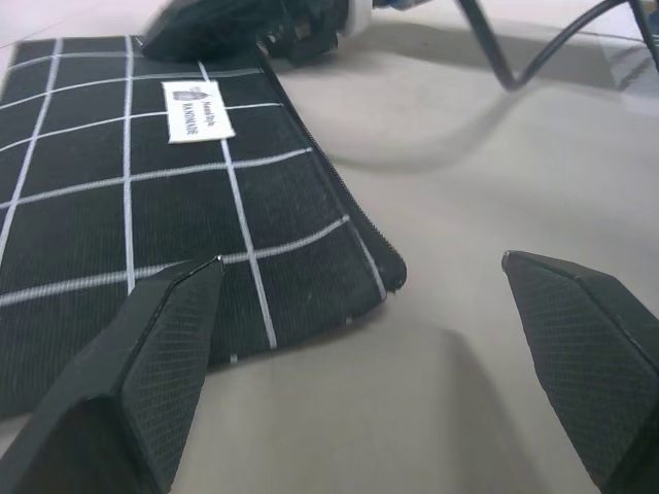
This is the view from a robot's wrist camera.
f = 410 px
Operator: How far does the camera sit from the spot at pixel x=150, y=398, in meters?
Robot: 0.062 meters
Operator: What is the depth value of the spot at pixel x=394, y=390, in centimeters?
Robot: 10.7 centimeters
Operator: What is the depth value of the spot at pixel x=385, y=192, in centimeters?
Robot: 16.2 centimeters
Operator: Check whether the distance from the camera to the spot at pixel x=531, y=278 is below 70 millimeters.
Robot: no
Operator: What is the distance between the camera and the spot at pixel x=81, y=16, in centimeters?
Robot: 31.9 centimeters
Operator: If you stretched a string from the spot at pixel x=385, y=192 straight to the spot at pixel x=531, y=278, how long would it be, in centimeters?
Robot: 8.1 centimeters
